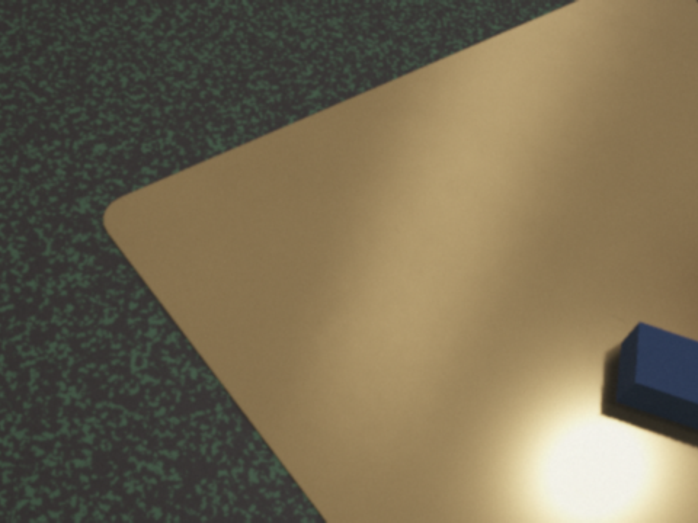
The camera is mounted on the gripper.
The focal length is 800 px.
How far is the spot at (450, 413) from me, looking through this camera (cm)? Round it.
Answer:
30 centimetres
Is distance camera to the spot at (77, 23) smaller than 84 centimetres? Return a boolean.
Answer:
true
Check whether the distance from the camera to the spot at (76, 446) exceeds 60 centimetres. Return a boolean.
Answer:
false
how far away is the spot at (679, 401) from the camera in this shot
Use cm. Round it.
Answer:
30 centimetres
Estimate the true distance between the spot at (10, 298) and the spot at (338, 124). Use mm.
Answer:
162 millimetres
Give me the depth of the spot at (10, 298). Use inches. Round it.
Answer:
12 inches
